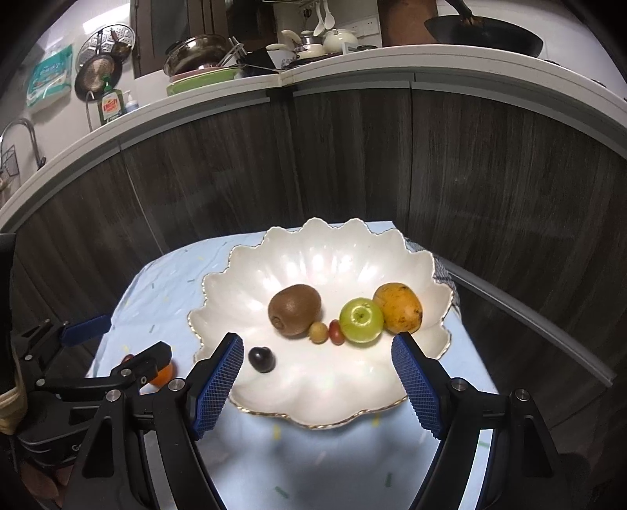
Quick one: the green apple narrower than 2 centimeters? No.
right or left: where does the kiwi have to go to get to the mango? right
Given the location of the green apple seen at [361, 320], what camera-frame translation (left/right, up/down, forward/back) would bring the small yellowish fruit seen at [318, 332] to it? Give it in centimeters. right by 4.4, up by 1.7, back by 2.0
